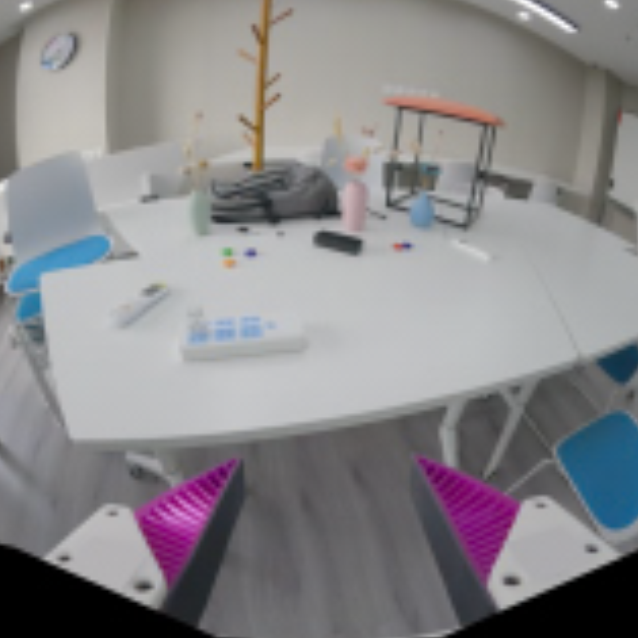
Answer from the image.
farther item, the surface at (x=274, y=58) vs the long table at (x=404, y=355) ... the surface at (x=274, y=58)
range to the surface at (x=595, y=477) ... 0.692 m
